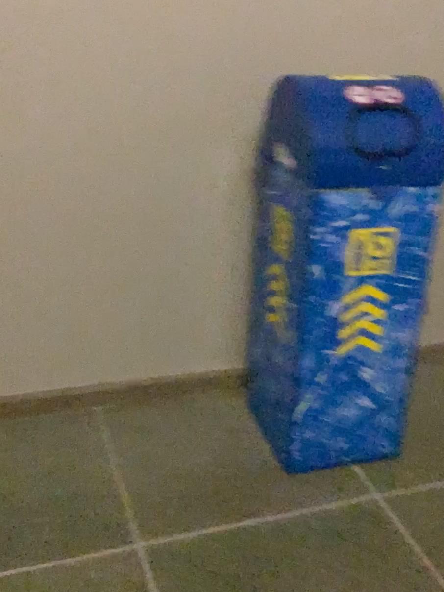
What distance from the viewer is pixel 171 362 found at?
2.61 meters

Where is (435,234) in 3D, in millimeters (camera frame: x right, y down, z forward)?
(759, -220, 2750)

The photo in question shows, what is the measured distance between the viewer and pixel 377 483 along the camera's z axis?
2218mm

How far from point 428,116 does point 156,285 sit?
0.99 metres

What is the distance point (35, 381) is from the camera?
249 cm

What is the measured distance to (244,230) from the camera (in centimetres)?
247

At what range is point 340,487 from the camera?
2197mm

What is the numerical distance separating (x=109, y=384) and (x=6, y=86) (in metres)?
0.98

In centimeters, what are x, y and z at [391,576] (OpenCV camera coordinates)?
(42, 69, 189)

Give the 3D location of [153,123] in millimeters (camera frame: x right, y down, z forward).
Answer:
(-197, -493, 2269)

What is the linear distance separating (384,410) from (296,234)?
0.65 m

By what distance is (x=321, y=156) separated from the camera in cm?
189

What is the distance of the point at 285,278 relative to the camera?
2038 millimetres

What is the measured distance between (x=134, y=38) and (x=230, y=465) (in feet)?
4.01

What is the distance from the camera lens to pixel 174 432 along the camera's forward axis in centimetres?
242

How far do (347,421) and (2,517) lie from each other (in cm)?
97

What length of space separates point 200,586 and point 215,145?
4.09 ft

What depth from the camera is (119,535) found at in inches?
78.2
